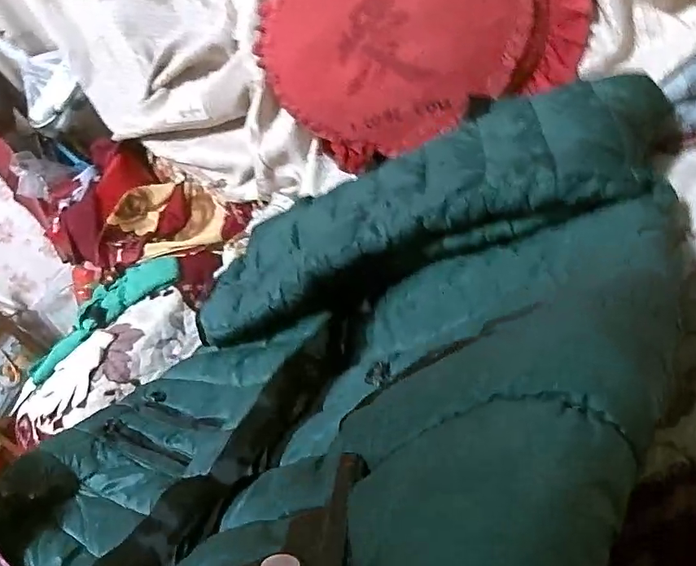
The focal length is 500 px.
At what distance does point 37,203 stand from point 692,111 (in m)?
1.46

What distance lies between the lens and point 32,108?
125.2cm

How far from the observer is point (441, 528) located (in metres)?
0.07

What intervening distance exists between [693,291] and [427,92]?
0.41 metres

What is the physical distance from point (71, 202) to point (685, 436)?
1.17m

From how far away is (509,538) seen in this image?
6.8cm

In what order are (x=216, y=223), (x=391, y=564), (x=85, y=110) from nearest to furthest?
(x=391, y=564), (x=216, y=223), (x=85, y=110)

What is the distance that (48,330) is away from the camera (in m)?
1.65

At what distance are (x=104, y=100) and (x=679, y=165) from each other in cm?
131.0

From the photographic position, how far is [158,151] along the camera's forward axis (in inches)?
39.14

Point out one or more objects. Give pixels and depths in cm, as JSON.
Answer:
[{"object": "red heart-shaped cushion", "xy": [417, 24], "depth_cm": 51.9}]

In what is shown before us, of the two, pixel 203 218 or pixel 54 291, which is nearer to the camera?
pixel 203 218

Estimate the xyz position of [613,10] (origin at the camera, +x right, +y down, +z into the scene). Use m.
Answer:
(0.276, -0.304, 0.429)

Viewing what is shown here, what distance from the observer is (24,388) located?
899mm

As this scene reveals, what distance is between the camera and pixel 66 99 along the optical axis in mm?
1240

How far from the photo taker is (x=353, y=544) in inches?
3.28

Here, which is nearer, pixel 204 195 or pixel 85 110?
pixel 204 195

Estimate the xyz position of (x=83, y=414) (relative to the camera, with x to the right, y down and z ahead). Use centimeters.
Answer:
(-43.1, 20.0, 71.0)
